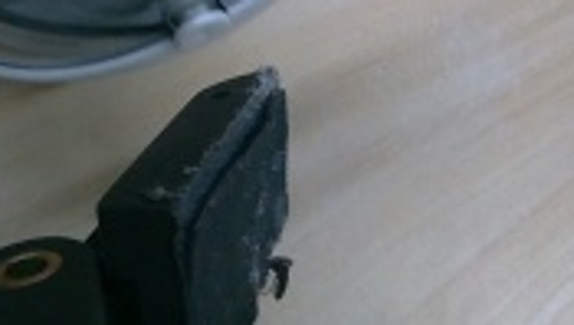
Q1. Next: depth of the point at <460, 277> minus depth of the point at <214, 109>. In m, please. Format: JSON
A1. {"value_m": 0.093}

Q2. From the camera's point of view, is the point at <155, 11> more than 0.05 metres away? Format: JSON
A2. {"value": true}

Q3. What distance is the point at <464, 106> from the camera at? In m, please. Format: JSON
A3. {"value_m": 0.196}

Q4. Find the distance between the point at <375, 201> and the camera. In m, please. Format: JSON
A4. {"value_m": 0.182}

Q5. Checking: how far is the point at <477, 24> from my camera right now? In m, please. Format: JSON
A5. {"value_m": 0.203}

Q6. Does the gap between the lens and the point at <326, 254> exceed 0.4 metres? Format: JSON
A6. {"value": false}

